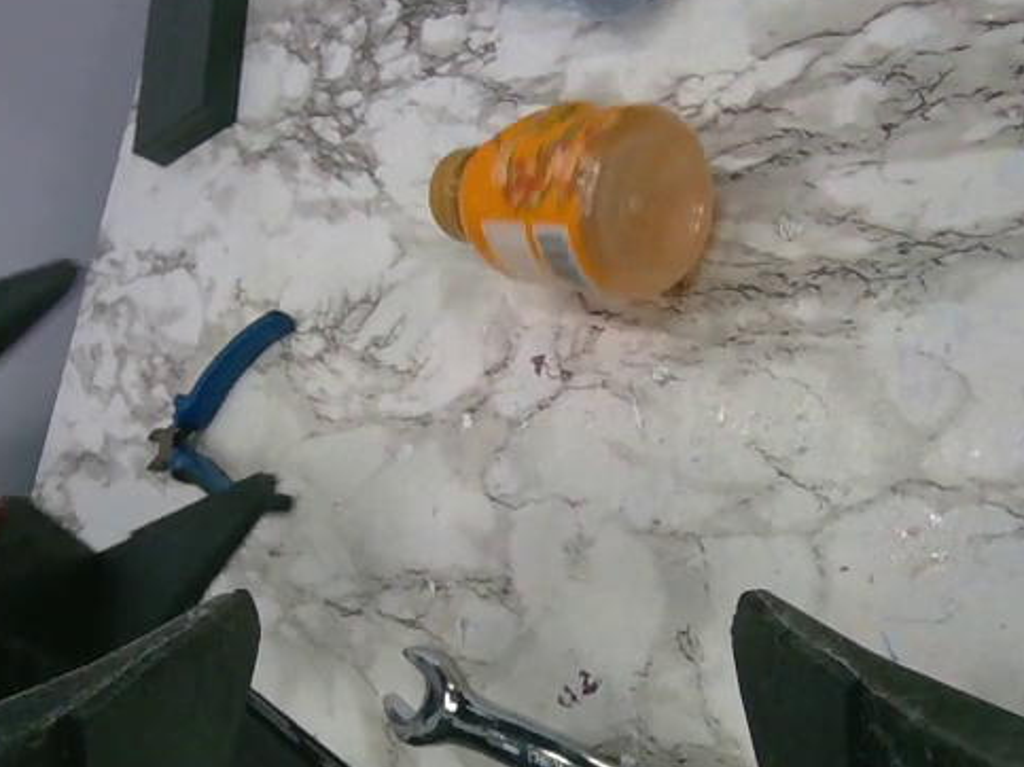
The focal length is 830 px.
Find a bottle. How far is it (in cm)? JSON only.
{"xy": [590, 198], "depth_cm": 26.6}
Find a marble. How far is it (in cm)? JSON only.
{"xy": [906, 416], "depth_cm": 25.8}
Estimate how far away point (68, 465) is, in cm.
66.3
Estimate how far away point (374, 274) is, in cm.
43.9
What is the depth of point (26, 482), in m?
0.745
